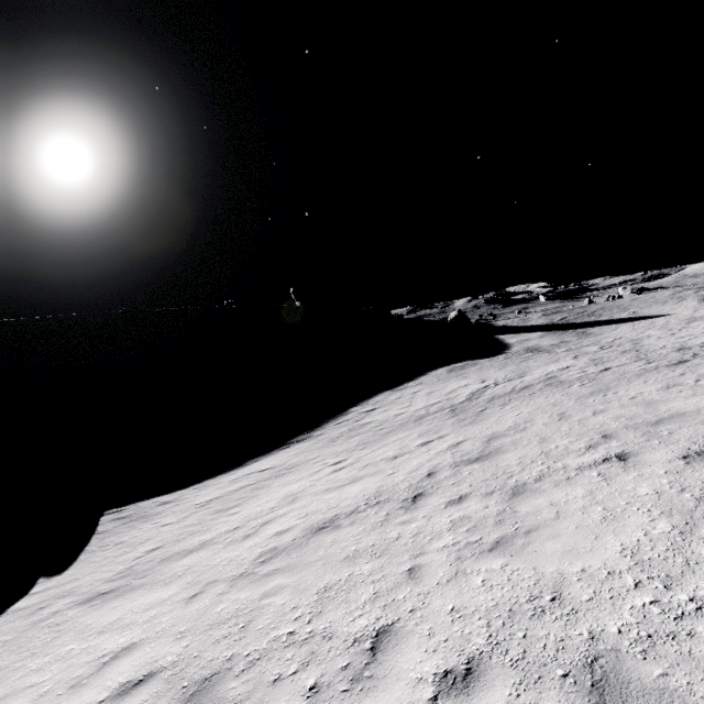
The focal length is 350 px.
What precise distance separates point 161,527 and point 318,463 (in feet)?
18.7

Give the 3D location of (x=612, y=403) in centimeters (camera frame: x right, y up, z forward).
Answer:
(780, -153, 1055)

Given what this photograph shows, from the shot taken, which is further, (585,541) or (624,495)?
(624,495)

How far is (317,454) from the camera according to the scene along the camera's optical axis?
619 inches

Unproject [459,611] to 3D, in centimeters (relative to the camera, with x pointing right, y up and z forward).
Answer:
(127, -307, 417)

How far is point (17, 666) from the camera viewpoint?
18.7 feet

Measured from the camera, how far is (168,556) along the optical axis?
8.98m

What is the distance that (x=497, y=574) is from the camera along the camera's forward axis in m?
4.62

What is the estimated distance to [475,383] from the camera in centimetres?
2145

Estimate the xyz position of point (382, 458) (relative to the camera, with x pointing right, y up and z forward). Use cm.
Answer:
(106, -371, 1229)

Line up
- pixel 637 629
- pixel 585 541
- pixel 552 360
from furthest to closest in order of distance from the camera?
pixel 552 360 > pixel 585 541 > pixel 637 629

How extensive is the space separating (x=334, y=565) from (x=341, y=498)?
131 inches

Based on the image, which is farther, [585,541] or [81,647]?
[81,647]

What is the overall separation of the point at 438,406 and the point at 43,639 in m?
15.6

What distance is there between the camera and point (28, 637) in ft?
21.4

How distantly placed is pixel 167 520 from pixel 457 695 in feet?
37.9

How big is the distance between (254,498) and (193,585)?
197 inches

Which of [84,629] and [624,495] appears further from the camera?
[84,629]

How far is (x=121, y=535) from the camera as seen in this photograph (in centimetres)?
1144

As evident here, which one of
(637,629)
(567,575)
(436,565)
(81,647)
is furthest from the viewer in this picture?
(81,647)

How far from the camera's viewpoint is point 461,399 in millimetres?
18047

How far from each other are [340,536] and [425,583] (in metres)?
2.75

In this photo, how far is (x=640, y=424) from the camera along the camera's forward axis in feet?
27.2
